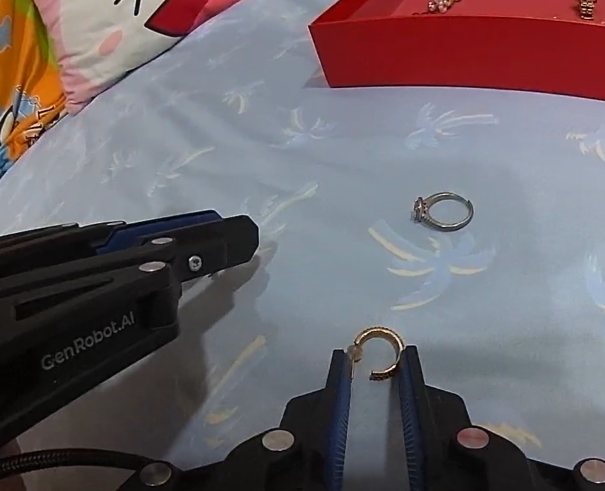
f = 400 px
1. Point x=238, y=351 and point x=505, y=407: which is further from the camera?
Point x=238, y=351 is more distant.
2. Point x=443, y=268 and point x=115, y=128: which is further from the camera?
Point x=115, y=128 is more distant.
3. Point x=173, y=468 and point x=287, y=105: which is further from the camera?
Point x=287, y=105 is more distant.
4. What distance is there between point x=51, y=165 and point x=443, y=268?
Close to 44.4cm.
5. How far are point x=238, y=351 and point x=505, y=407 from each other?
Roughly 9.7cm in a straight line.
